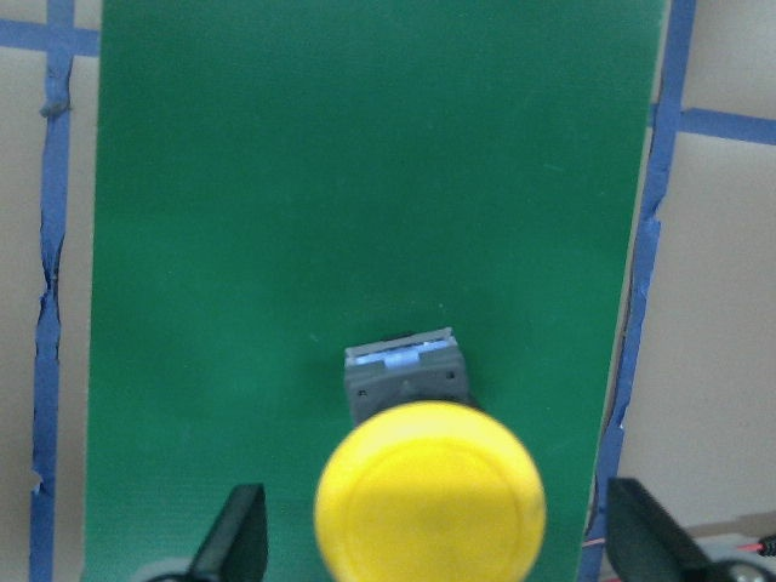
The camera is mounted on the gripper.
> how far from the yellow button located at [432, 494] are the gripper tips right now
1.7 inches
